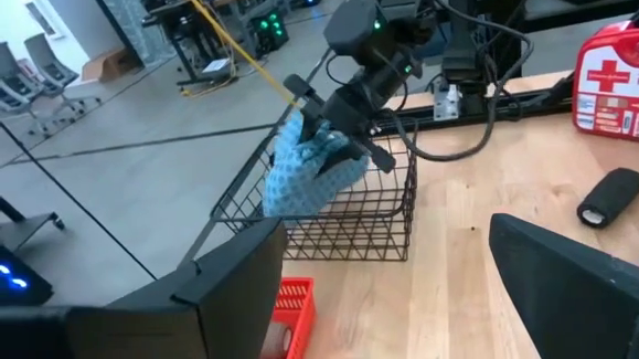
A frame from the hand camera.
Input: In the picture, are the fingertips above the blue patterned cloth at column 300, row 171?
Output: no
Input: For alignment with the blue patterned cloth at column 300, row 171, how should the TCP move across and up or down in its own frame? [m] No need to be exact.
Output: left by 0.08; down by 0.11
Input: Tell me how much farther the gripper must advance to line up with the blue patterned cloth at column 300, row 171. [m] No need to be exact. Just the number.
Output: 0.33
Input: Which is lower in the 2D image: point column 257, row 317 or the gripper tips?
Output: point column 257, row 317
